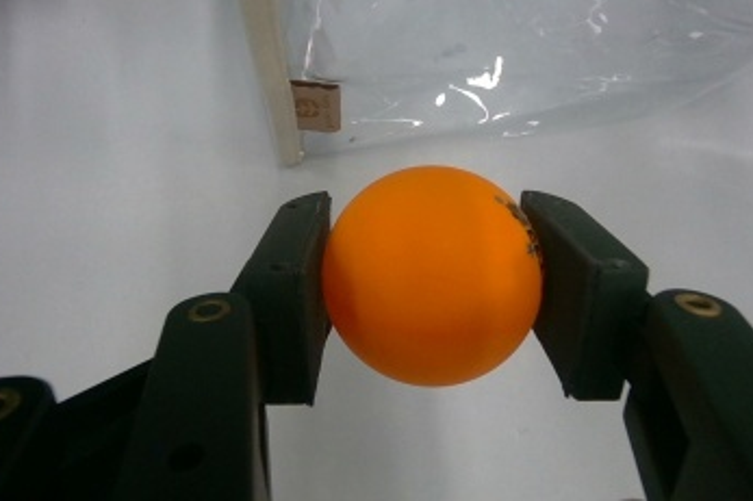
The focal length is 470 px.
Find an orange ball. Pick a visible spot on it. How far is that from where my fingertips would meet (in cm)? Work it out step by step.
Where the fingertips would meet: pixel (429, 268), depth ≈ 11.2 cm
Orange ball: pixel (432, 274), depth ≈ 8.0 cm
Ahead = object depth - fingertip depth = 8.0 - 11.2 = -3.2 cm
Right of the fingertips ≈ -0.2 cm
Down from the fingertips ≈ -0.1 cm
Straight-line distance = √(ahead² + right² + down²) = √((-3.2)² + (-0.2)² + (-0.1)²) = 3.2 cm
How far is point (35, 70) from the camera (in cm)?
23.9
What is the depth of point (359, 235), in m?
0.09
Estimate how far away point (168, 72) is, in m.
0.23
